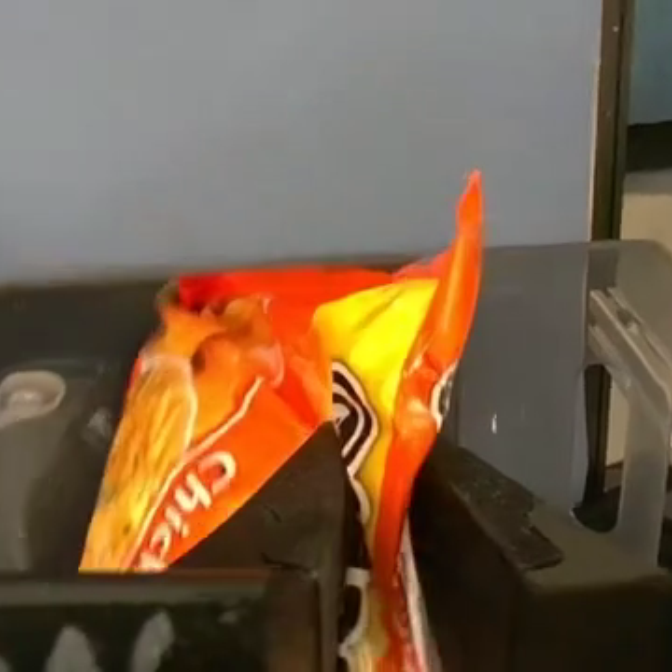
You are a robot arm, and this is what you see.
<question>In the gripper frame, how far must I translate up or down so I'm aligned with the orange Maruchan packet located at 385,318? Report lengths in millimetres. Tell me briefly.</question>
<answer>Estimate: 26 millimetres up.</answer>
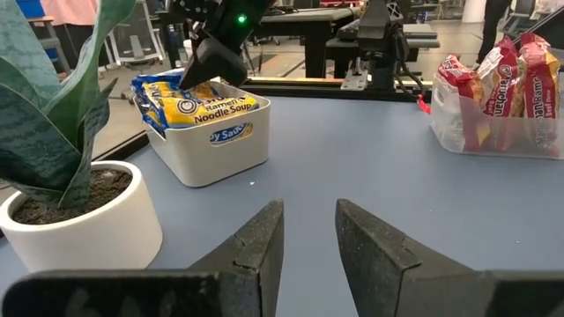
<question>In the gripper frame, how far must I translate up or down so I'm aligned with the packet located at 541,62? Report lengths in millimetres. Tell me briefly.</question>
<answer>Estimate: 52 millimetres up.</answer>
